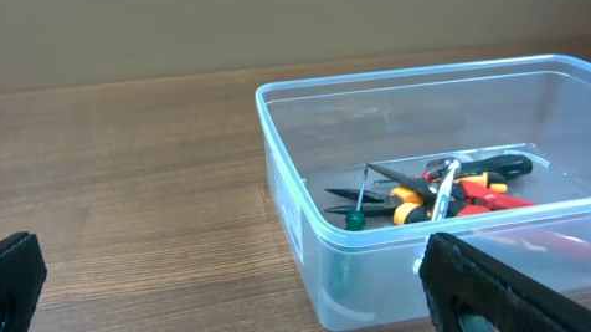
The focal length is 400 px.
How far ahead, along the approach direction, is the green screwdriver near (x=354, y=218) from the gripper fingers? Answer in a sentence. To be level with the green screwdriver near (x=354, y=218), the gripper must still advance 17.5 centimeters.
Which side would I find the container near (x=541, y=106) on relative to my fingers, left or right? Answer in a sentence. The container near (x=541, y=106) is positioned to the gripper's right.
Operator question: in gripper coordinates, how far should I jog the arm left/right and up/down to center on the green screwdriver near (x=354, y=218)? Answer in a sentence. To line the gripper up with the green screwdriver near (x=354, y=218) in its own frame, it should move 9.3 centimeters to the right and 14.2 centimeters down.
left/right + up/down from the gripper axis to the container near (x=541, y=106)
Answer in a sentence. In the tool frame, pointing the fingers straight at the container near (x=541, y=106) calls for a shift of 30.3 centimeters to the right and 9.9 centimeters down.
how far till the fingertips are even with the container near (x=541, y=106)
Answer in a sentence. To be level with the container near (x=541, y=106), the gripper must still advance 28.7 centimeters.
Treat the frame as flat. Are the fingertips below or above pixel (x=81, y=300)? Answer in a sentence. In the frame, the fingertips are above pixel (x=81, y=300).
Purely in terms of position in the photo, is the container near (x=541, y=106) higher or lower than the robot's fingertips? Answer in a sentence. In the photo, the container near (x=541, y=106) appears higher than the robot's fingertips.
